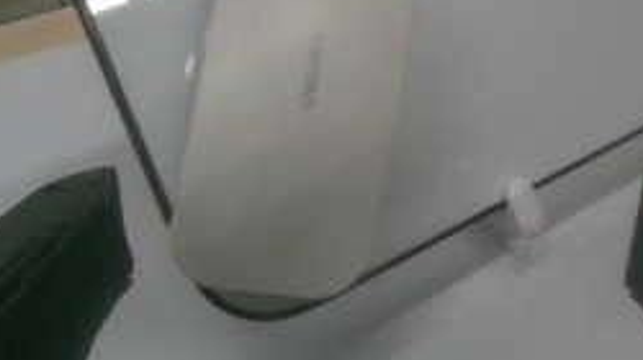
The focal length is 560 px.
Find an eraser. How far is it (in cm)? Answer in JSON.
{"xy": [302, 78], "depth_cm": 19.3}
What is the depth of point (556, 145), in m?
0.233
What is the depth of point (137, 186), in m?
0.277
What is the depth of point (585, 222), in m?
0.247
